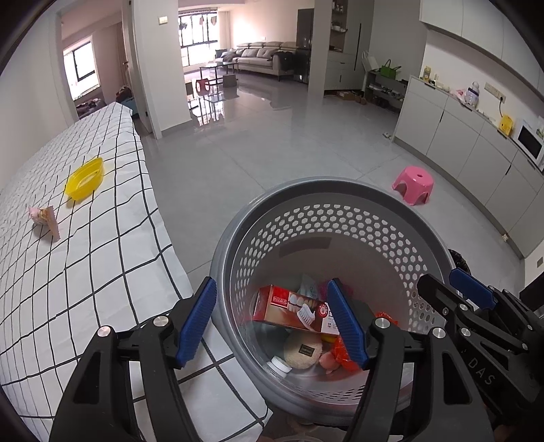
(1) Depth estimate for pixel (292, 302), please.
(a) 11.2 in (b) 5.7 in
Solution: (a)
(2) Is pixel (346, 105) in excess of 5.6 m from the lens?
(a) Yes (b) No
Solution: (b)
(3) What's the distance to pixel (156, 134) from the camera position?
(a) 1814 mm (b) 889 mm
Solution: (a)
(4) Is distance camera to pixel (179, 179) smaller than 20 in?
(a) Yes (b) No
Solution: (b)
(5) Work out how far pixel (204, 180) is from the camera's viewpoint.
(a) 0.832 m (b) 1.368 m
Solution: (b)
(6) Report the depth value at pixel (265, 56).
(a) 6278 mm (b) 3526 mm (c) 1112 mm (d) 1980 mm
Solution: (b)
